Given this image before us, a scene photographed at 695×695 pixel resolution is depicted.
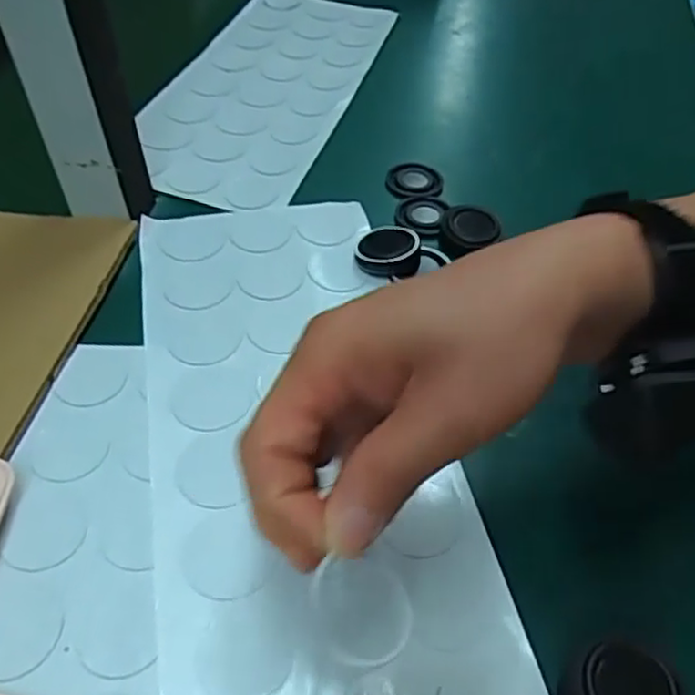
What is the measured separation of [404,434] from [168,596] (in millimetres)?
135

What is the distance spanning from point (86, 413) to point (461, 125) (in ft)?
2.65

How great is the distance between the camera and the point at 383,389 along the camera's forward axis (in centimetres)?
22.4

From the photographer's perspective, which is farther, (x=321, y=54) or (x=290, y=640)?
(x=321, y=54)

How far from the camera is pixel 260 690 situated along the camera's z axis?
0.878 feet

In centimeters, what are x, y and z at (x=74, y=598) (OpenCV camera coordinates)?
(-10.9, 10.0, 28.8)

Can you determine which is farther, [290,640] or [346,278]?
[346,278]

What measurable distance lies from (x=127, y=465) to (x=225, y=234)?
167 millimetres

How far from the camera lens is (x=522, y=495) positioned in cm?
34.6

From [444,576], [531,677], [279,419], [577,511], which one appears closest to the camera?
[279,419]

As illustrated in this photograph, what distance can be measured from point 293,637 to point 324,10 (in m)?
0.57

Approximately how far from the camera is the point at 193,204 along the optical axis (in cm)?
45.1

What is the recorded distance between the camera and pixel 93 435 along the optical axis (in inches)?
13.26

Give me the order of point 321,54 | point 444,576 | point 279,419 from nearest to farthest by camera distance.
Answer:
1. point 279,419
2. point 444,576
3. point 321,54

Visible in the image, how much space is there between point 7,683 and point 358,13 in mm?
596

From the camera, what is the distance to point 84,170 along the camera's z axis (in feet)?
1.32

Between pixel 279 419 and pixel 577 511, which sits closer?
pixel 279 419

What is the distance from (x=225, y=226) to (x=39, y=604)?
239 millimetres

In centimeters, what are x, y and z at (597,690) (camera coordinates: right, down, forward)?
(8.9, 12.2, 25.1)

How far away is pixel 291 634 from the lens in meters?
0.28

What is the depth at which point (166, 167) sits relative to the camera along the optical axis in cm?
47.1

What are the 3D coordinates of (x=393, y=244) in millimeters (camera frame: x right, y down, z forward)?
(28, -63, 422)

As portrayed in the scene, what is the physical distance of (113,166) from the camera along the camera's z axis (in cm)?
39.4
